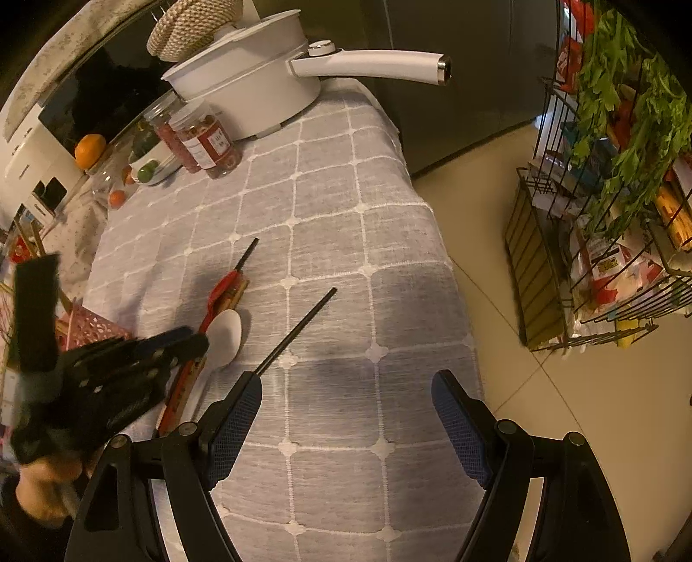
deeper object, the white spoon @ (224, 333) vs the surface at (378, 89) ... The surface at (378, 89).
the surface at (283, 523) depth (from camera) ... 15 centimetres.
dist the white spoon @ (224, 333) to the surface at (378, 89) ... 49 centimetres.
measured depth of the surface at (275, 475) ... 17 centimetres.
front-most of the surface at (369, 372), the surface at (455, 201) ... The surface at (369, 372).
